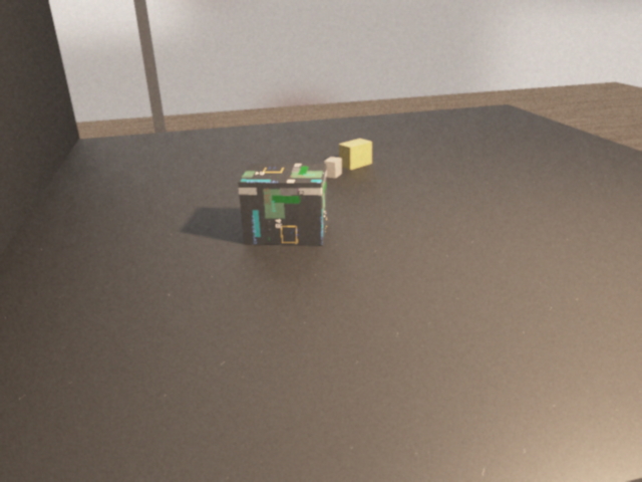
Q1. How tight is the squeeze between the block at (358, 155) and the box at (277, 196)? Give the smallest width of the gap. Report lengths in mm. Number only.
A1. 248

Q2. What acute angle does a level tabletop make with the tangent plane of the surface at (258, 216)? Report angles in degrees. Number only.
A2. 90

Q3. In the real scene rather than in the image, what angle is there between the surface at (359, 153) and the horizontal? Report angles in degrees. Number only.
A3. 90

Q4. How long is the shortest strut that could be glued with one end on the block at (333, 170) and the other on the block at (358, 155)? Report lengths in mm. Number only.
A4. 28

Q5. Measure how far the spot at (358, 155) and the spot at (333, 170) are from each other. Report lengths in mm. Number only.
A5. 76

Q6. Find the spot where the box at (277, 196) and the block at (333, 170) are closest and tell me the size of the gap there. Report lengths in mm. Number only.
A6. 198

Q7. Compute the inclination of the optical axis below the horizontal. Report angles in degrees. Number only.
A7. 26

